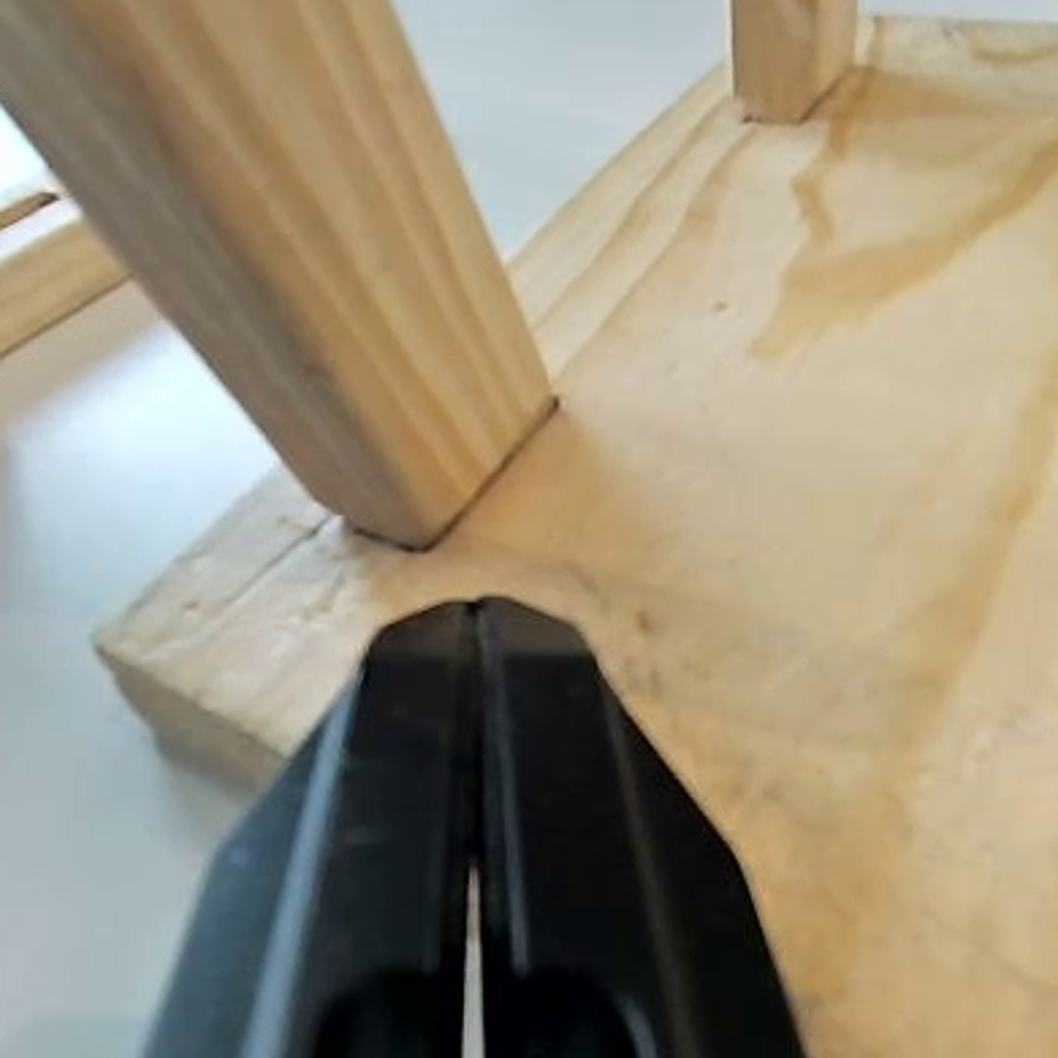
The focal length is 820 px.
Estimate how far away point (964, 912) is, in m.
0.077
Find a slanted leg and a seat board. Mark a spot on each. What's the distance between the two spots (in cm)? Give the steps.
Slanted leg: at (253, 180), depth: about 8.5 cm
Seat board: at (874, 478), depth: about 11.1 cm
Offset across the image: about 8.2 cm
Depth offset = 11.1 - 8.5 = 2.6 cm
Total distance = sqrt(offset across the image^2 + depth offset^2) = sqrt(8.2^2 + 2.6^2) = 8.6 cm
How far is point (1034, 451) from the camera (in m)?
0.111
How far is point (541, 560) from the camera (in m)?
0.112
